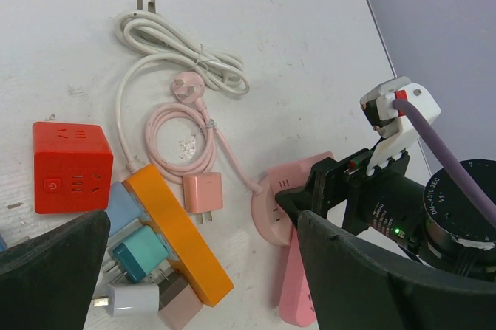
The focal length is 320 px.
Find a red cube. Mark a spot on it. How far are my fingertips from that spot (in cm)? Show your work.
Where the fingertips would meet: at (201, 216), depth ≈ 14.9 cm
Red cube: at (74, 157), depth ≈ 25.0 cm
Ahead = object depth - fingertip depth = 25.0 - 14.9 = 10.1 cm
Right of the fingertips ≈ -10.4 cm
Down from the fingertips ≈ -3.4 cm
Total distance = √(ahead² + right² + down²) = √(10.1² + (-10.4)² + (-3.4)²) = 14.9 cm
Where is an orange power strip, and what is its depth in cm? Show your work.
Pixel: (191, 260)
Edges: (135, 174), (219, 300)
Size in the image = √((219 - 135)² + (300 - 174)²) = 151 px
Physical size ≈ 15.4 cm
Depth = focal length · physical size / size in the image = 320 · 15.4 / 151 = 32.6 cm
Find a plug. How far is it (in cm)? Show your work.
Pixel: (202, 183)
Edges: (201, 173), (205, 213)
Size in the image = √((205 - 201)² + (213 - 173)²) = 40 px
Physical size ≈ 4.6 cm
Depth = focal length · physical size / size in the image = 320 · 4.6 / 40 = 36.8 cm
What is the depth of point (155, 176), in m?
0.31
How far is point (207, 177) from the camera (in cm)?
36.1
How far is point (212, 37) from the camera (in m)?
0.44
